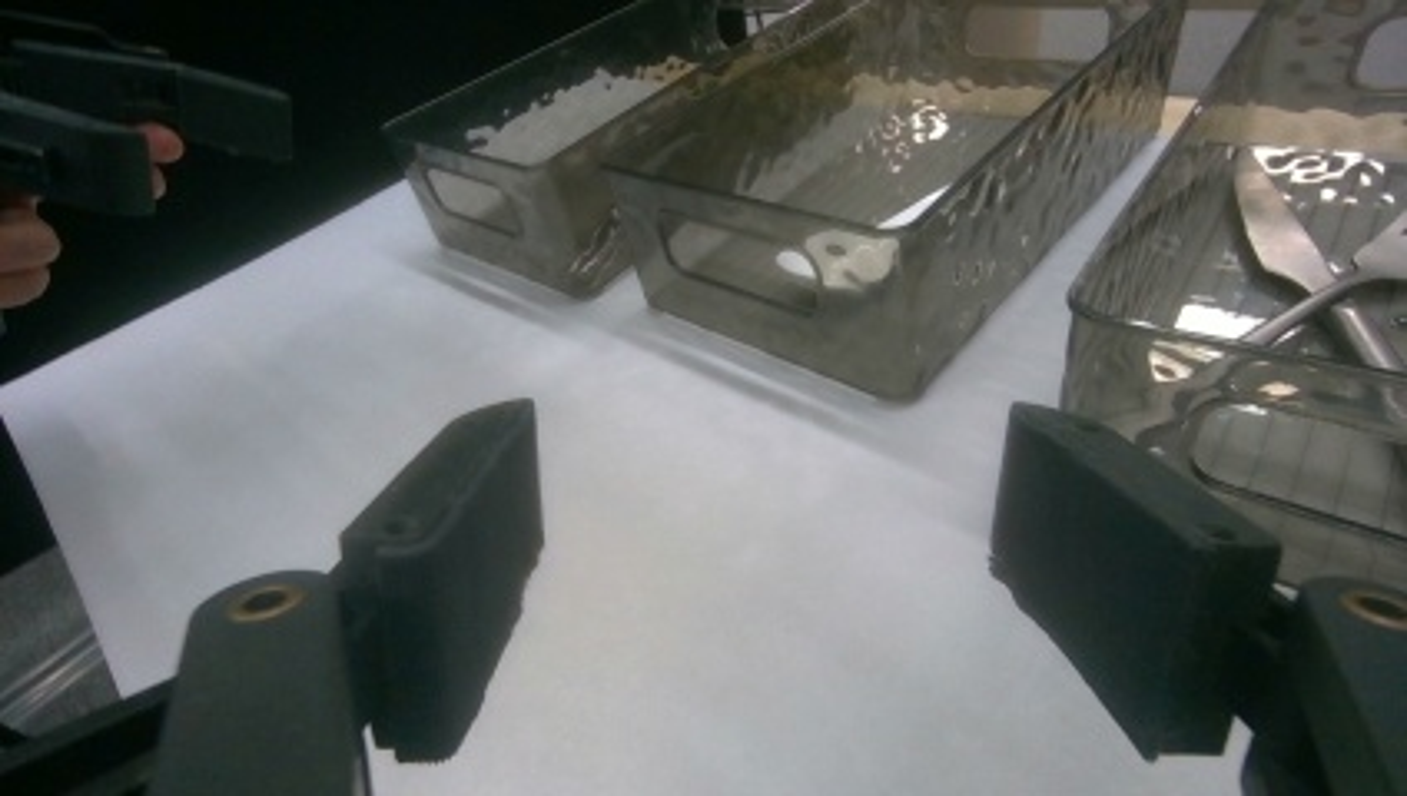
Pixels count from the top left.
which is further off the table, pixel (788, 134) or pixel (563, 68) pixel (563, 68)
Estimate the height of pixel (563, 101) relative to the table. 44 mm
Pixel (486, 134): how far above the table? 50 mm
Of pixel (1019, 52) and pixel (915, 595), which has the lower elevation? pixel (915, 595)
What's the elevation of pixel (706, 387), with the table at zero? 0 mm
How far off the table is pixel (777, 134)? 37 mm
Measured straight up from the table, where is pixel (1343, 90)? 32 mm
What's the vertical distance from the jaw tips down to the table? 118 mm
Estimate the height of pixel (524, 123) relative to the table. 44 mm
